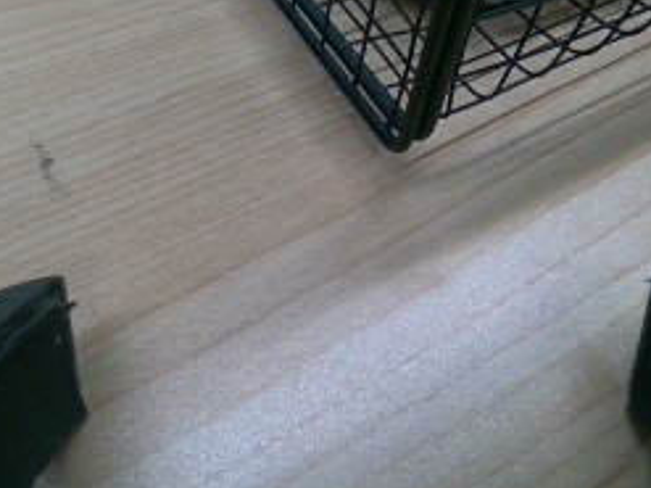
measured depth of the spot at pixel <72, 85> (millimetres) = 130
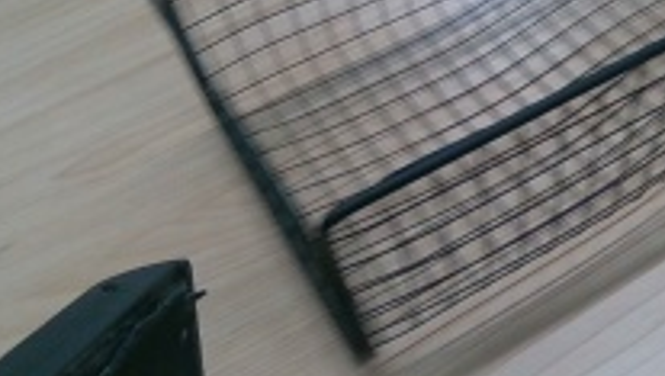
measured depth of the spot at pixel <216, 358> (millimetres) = 246
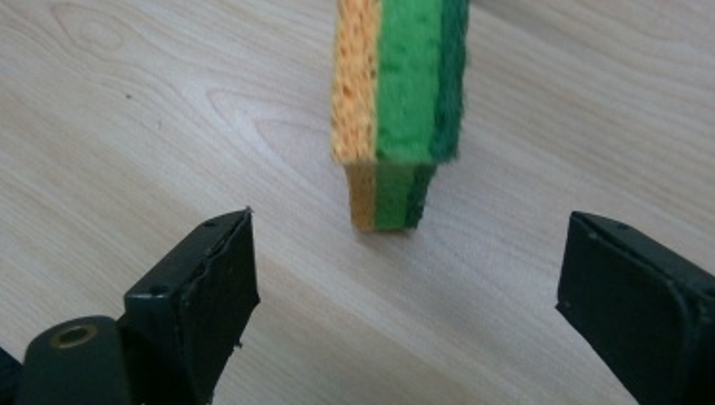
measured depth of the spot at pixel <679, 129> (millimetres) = 172
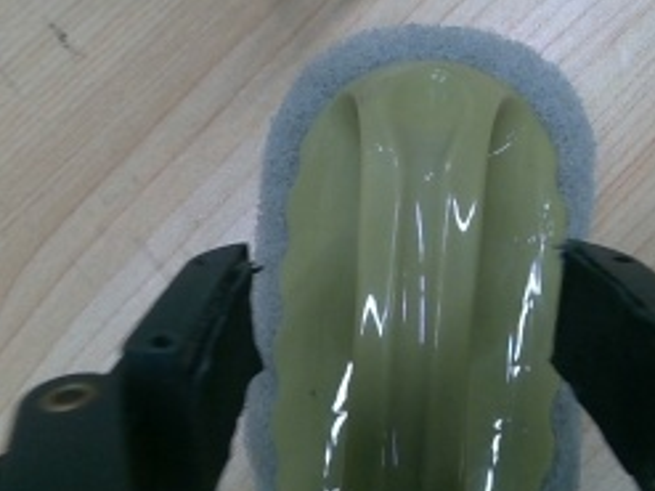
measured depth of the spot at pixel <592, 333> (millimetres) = 85
